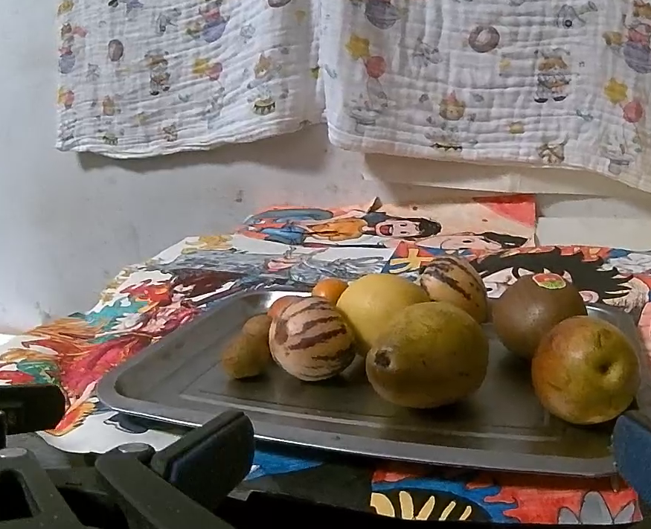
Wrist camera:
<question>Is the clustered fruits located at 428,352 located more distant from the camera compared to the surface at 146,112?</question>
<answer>nope</answer>
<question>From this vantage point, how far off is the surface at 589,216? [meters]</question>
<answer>0.613</answer>
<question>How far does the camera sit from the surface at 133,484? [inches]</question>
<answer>3.1</answer>
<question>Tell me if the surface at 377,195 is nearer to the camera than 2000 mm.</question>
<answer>yep</answer>
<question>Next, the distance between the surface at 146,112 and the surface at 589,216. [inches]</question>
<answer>25.4</answer>
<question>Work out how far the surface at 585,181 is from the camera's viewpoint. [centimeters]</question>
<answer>60.1</answer>
